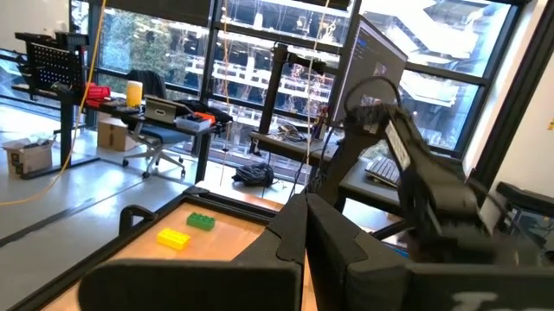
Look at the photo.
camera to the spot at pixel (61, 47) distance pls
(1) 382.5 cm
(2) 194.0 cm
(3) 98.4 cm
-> (2)
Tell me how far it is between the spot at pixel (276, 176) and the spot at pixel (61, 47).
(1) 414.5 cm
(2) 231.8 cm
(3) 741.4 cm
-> (2)
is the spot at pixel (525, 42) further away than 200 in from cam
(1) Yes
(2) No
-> (2)
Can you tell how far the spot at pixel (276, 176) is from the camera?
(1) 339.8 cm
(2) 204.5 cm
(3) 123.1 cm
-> (1)
